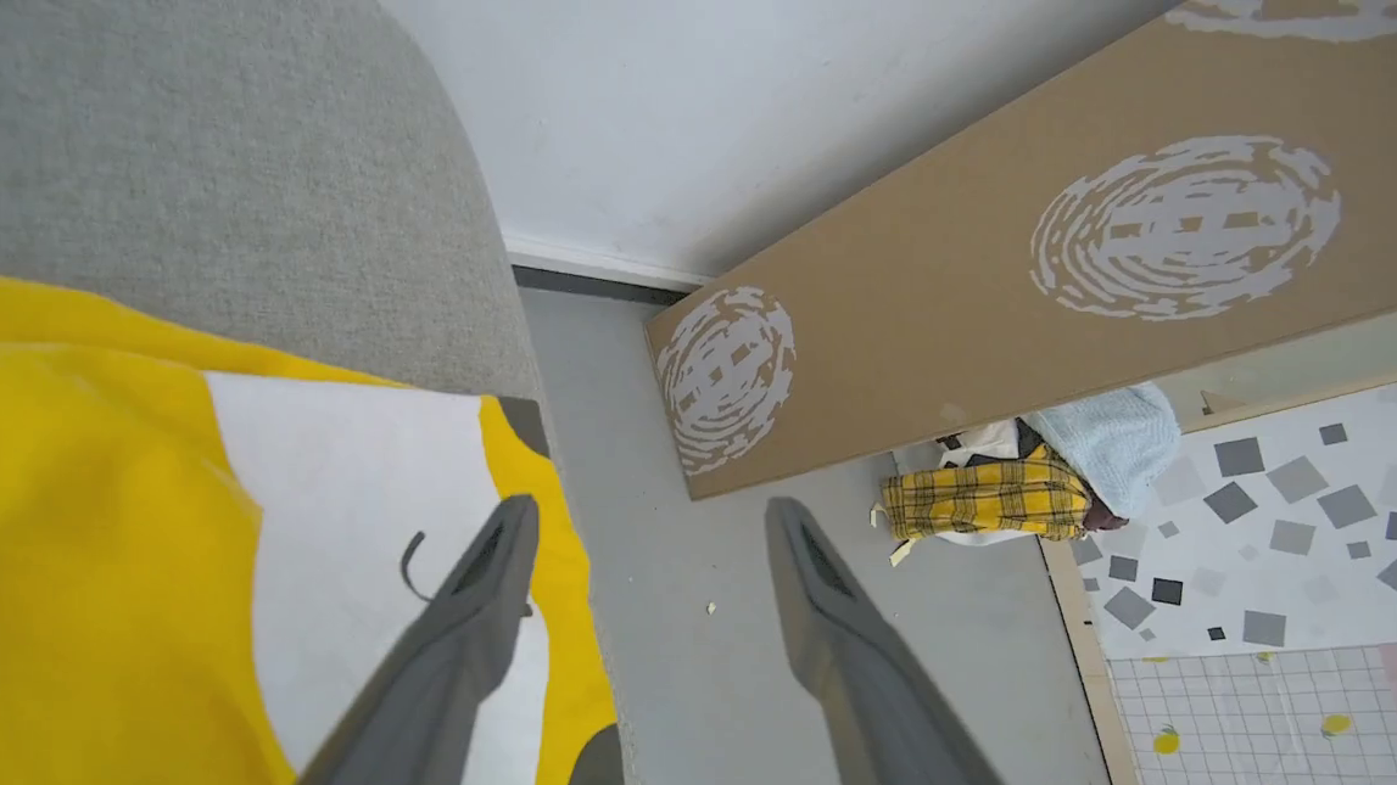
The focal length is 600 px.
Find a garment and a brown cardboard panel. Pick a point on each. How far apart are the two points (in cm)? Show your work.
Garment: pixel (61, 549), depth ≈ 9.7 cm
Brown cardboard panel: pixel (1034, 245), depth ≈ 44.6 cm
Gap in the image plane ≈ 42.0 cm
Depth gap = 44.6 − 9.7 = 34.9 cm
Distance = √(gap in the image plane² + depth gap²) = √(42.0² + 34.9²) = 54.6 cm
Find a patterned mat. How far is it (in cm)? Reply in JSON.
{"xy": [1278, 730], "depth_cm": 126.7}
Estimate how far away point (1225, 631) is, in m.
1.41
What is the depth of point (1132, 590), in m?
1.54
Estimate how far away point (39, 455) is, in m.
0.10
